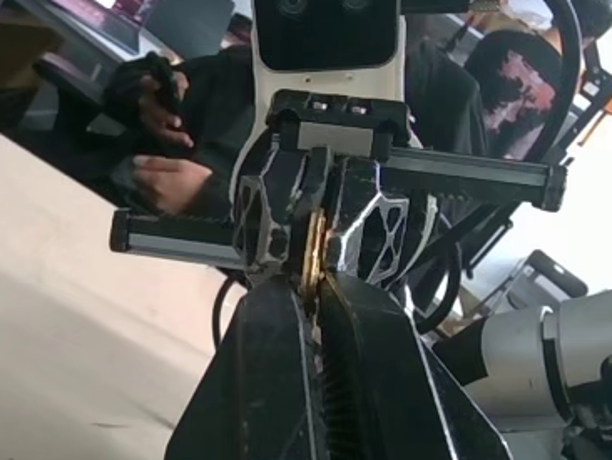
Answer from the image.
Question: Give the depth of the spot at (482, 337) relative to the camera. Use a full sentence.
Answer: The camera sees the spot at (482, 337) at a depth of 0.372 metres.

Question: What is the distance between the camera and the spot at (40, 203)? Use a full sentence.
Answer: From the lens, the spot at (40, 203) is about 0.530 metres away.

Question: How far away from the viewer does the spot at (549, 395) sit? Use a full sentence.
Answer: Along the camera's viewing axis, the spot at (549, 395) is 0.346 metres out.

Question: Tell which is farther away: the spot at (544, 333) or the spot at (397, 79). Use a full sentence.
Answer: Of the spot at (544, 333) and the spot at (397, 79), the more distant from the viewpoint is the spot at (544, 333).

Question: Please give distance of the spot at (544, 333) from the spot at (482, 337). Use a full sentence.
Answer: The segment joining the spot at (544, 333) and the spot at (482, 337) has a length of 0.033 metres.

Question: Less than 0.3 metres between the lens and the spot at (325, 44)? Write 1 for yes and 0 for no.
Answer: 1

